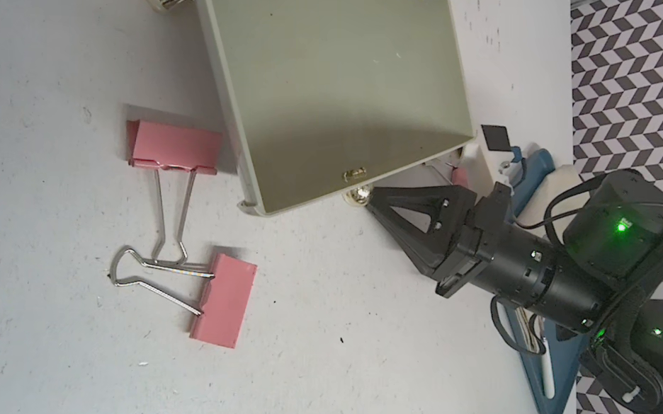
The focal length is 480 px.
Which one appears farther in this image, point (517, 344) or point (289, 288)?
point (517, 344)

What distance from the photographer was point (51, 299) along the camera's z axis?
24.9 cm

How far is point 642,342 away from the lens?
1.141 feet

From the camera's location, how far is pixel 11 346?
236mm

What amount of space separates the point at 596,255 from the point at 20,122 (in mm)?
385

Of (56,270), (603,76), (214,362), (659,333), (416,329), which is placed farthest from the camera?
(603,76)

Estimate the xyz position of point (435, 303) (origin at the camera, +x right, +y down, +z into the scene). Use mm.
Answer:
(108, 93, 492)

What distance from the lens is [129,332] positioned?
27.6 cm

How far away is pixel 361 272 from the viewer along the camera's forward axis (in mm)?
416

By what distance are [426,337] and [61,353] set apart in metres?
0.330

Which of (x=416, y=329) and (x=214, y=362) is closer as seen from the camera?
(x=214, y=362)

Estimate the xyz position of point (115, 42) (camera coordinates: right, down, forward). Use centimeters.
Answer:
(-12.6, -9.0, 27.8)

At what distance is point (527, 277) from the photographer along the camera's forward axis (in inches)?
14.62

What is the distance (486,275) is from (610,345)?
0.099 metres

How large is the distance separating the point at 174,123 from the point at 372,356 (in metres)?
0.248

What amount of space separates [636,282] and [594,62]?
600 mm

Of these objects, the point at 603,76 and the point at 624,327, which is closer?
the point at 624,327

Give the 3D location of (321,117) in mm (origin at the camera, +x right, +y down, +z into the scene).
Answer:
(-5, -58, 330)

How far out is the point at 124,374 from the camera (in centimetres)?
27.2

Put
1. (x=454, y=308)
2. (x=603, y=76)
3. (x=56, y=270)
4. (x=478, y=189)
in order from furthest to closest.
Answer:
1. (x=603, y=76)
2. (x=454, y=308)
3. (x=478, y=189)
4. (x=56, y=270)

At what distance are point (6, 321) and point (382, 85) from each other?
27.2 cm

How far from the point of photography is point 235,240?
329mm

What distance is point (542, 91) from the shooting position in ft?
2.379
